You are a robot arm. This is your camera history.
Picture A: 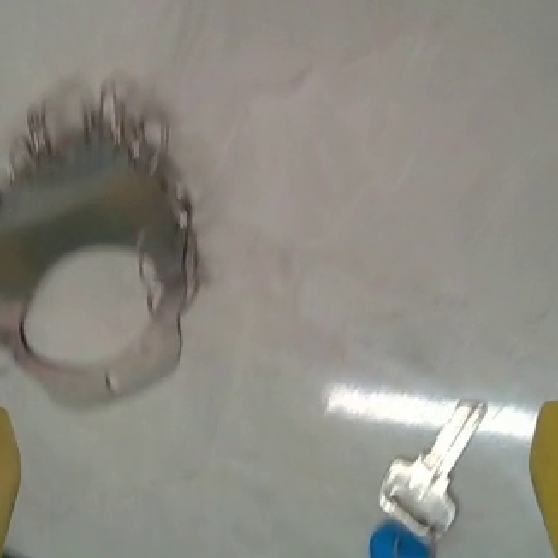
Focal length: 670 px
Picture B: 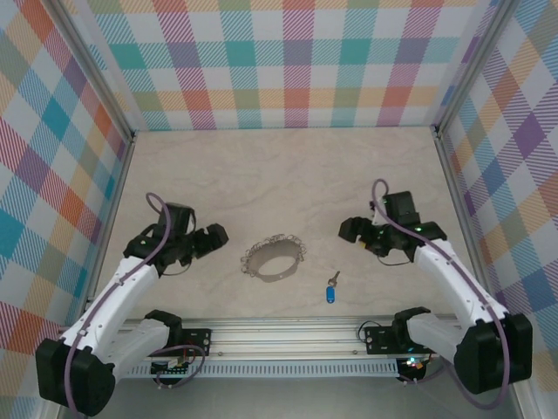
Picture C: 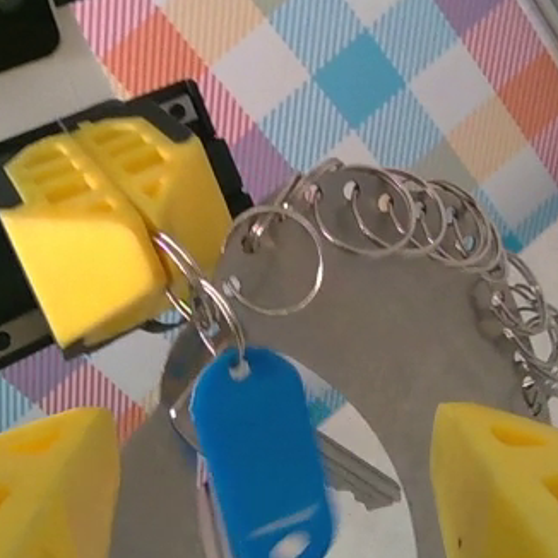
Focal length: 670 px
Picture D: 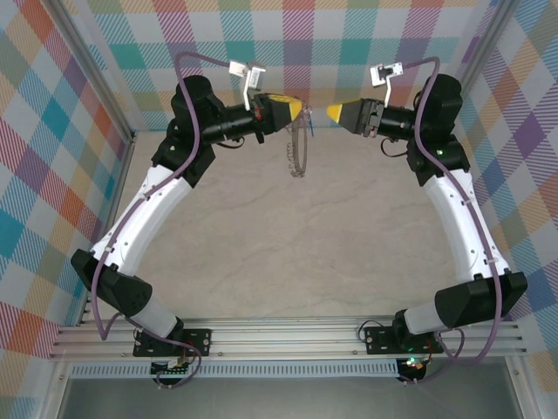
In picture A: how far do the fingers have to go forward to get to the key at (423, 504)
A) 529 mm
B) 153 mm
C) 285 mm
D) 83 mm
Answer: D) 83 mm
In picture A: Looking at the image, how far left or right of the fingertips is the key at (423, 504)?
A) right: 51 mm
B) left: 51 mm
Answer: A) right: 51 mm
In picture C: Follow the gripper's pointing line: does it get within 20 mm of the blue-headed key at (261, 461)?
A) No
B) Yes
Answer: A) No
